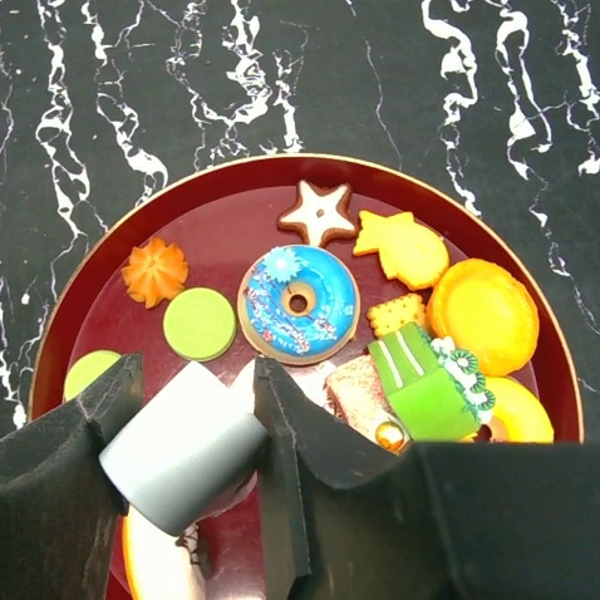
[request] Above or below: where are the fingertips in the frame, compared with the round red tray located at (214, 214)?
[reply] Below.
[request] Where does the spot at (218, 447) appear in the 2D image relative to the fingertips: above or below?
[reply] Below.
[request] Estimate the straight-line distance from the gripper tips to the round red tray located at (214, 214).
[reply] 217 millimetres.
